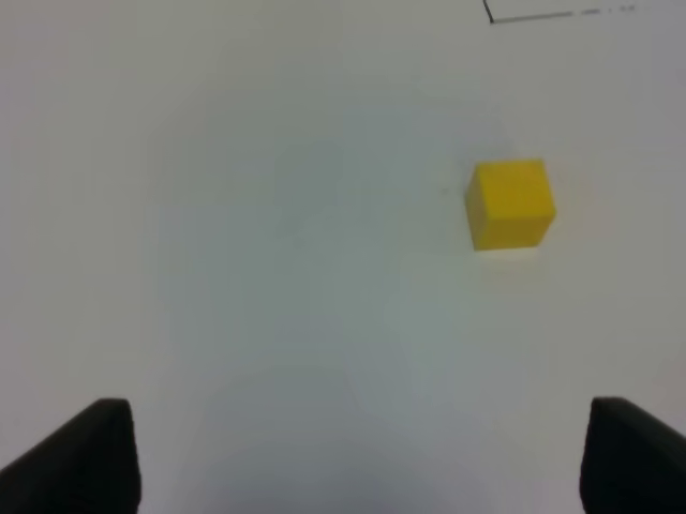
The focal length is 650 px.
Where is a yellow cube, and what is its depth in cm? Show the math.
Position in the image: (510, 203)
Edges: (506, 161), (513, 249)
Span in the image = sqrt((513 - 506)^2 + (249 - 161)^2) = 88 px
Real span: about 5.0 cm
Depth = focal length * real span / span in the image = 650 * 5.0 / 88 = 36.9 cm
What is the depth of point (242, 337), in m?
0.346
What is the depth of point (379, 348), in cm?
34.7
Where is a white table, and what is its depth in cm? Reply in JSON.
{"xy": [268, 268], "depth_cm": 36.8}
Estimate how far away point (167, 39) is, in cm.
45.6
